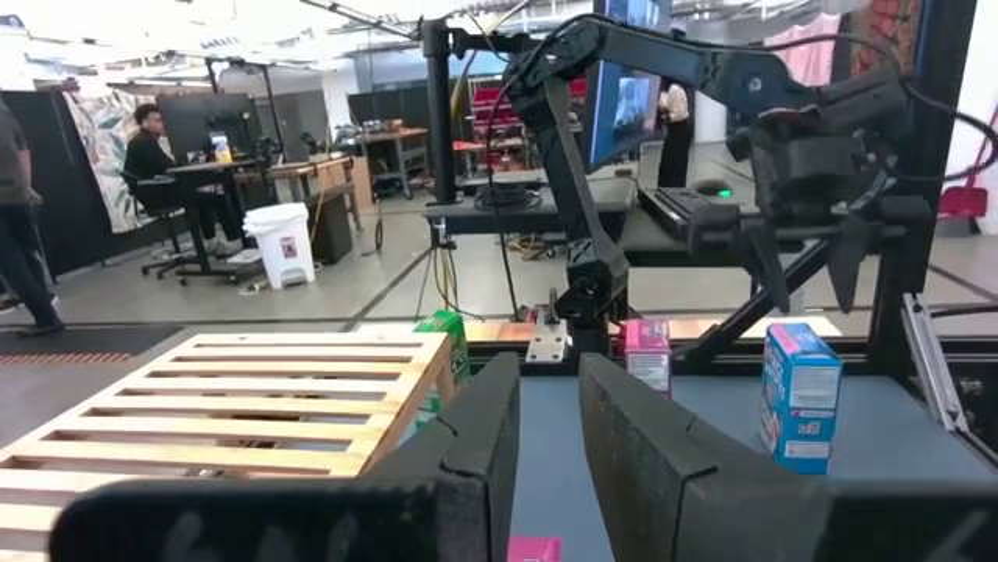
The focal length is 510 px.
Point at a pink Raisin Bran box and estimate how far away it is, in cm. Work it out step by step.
Location: (646, 333)
Edge pixels: (626, 357), (669, 357)
Apparent span = 669 − 626 = 43 px
True span ≈ 4.0 cm
Distance from the camera = focal length × true span ÷ apparent span = 510 × 4.0 ÷ 43 = 47.4 cm
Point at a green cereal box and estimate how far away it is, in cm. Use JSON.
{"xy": [445, 320], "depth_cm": 57.8}
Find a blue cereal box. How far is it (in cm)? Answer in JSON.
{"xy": [802, 366], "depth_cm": 43.3}
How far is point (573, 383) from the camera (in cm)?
66.1
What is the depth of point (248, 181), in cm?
433.1
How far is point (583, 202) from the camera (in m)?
0.630
